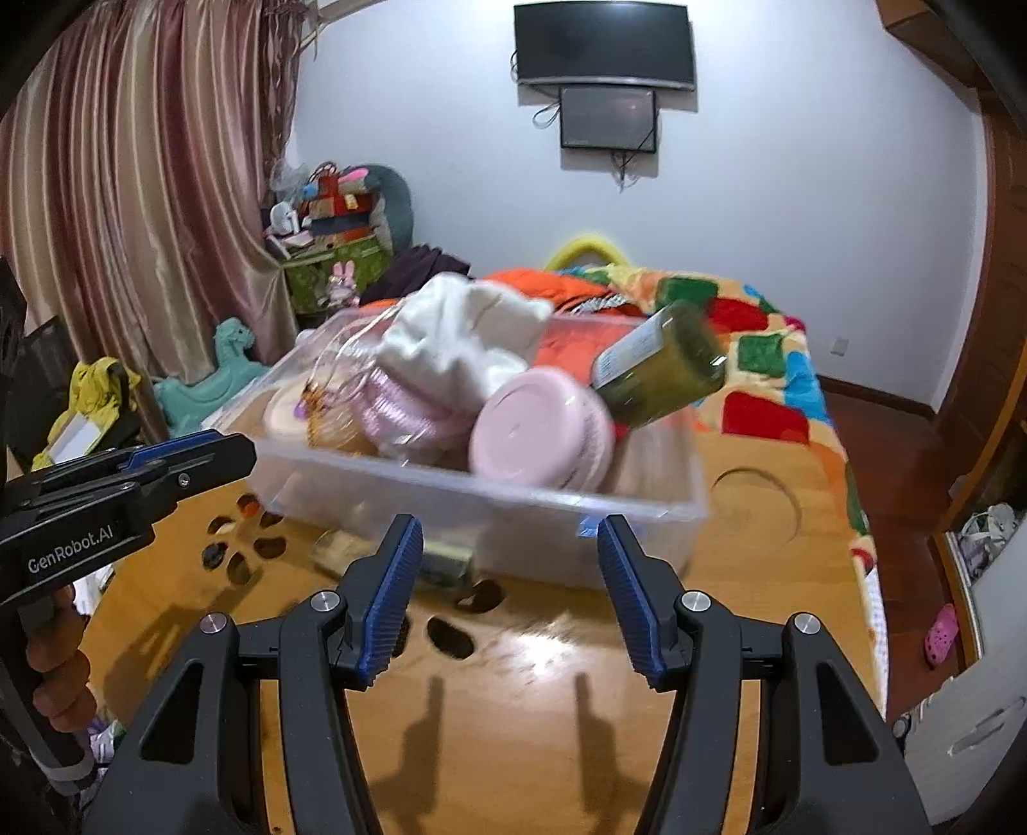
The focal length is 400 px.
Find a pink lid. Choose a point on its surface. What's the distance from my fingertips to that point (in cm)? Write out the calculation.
Where the fingertips would meet: at (509, 535), depth ≈ 12.9 cm
Pink lid: at (533, 436), depth ≈ 15.6 cm
Ahead = object depth - fingertip depth = 15.6 - 12.9 = 2.7 cm
Right of the fingertips ≈ 1.0 cm
Down from the fingertips ≈ -3.3 cm
Total distance = √(ahead² + right² + down²) = √(2.7² + 1.0² + (-3.3)²) = 4.4 cm
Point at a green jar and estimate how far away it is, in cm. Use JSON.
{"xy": [672, 360], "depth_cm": 14.0}
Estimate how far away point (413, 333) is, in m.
0.183
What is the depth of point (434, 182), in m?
1.618
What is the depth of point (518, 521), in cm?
15.4
